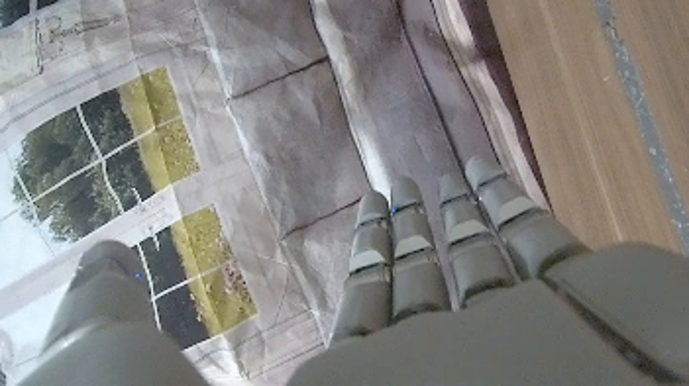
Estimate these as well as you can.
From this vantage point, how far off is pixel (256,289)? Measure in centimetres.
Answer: 58.2
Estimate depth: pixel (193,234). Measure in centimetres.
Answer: 57.5
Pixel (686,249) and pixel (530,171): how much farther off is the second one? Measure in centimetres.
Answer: 29.2
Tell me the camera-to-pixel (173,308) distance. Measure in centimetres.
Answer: 57.6
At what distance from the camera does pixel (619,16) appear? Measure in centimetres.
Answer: 26.6
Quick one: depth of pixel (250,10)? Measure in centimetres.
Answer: 65.5
